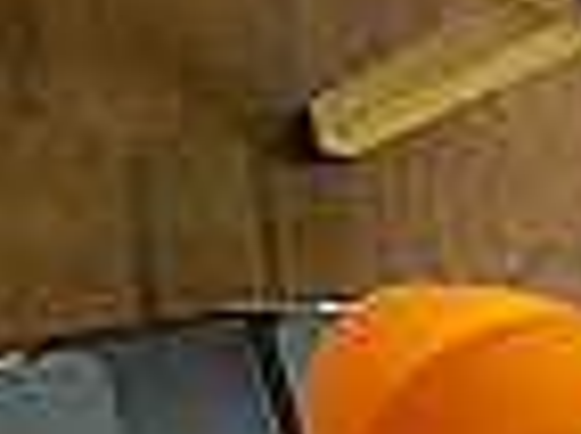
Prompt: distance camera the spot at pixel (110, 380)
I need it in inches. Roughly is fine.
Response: 25 in

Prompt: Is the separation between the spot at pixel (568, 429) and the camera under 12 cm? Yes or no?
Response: yes

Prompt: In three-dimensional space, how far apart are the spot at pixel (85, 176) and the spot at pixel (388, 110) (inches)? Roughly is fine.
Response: 17 in

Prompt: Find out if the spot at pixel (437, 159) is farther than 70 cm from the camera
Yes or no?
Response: yes

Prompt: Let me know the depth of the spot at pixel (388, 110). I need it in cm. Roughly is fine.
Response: 104 cm

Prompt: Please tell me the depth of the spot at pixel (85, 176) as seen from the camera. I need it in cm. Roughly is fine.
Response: 97 cm

